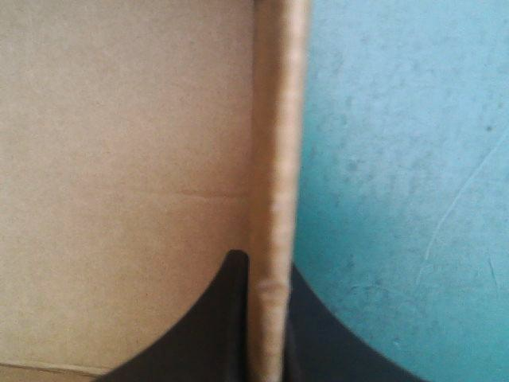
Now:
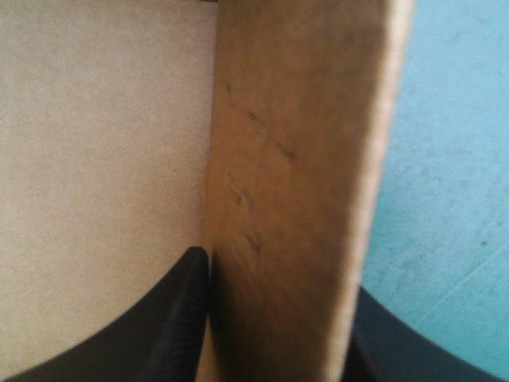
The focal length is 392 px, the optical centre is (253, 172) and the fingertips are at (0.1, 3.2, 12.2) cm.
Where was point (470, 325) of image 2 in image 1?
[493, 217]
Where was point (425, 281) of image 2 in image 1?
[438, 178]
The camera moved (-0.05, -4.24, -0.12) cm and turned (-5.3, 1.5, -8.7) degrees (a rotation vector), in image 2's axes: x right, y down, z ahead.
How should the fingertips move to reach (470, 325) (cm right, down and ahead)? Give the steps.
In image 1: (493, 217)
Lens distortion: small
With the camera's turn undone = (493, 217) rotated by (5.3, -1.5, 8.7) degrees = (470, 214)
Disparity in y = 214 − 325 = -111 px
Pixels from centre = 214 − 172 = 42 px
Depth = (focal length × move down − pixels from centre × move ahead) ÷ disparity = (392 × (-4.24) − 42 × (-0.12)) ÷ (-111) = (-1662.08 − (-5.04)) ÷ (-111) = -1657.04 ÷ (-111) = 14.9 cm
Right of the camera ≈ 8.1 cm
Down from the camera ≈ 5.7 cm
Offset = (right, down, depth) − fingertips = (8.1, 5.7, 14.9) − (0.1, 3.2, 12.2) = (8.0, 2.5, 2.7) cm
If I closed now, would that point be between the fingertips? no
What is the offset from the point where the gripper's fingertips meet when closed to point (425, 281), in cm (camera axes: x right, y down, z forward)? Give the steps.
In image 1: (438, 178)
Lens distortion: small
With the camera's turn undone = (438, 178) rotated by (5.3, -1.5, 8.7) degrees = (425, 169)
Disparity in y = 169 − 281 = -112 px
Pixels from centre = 169 − 172 = -3 px
Depth = (focal length × move down − pixels from centre × move ahead) ÷ disparity = (392 × (-4.24) − (-3) × (-0.12)) ÷ (-112) = (-1662.08 − 0.36) ÷ (-112) = -1662.44 ÷ (-112) = 14.8 cm
Right of the camera = (x − centre x) × depth ÷ focal length = (425 − 253) × 14.8 ÷ 392 = 6.5 cm
Down from the camera = (y − centre y) × depth ÷ focal length = (281 − 172) × 14.8 ÷ 392 = 4.1 cm
Offset = (right, down, depth) − fingertips = (6.5, 4.1, 14.8) − (0.1, 3.2, 12.2) = (6.4, 0.9, 2.6) cm
If I closed now, would that point be between the fingertips? no
